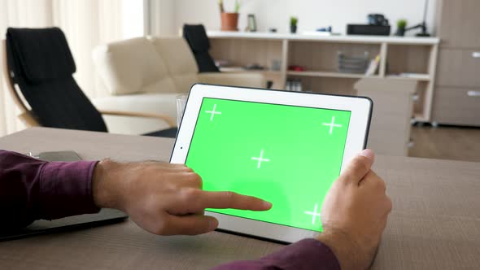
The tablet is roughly 23.5 cm across.
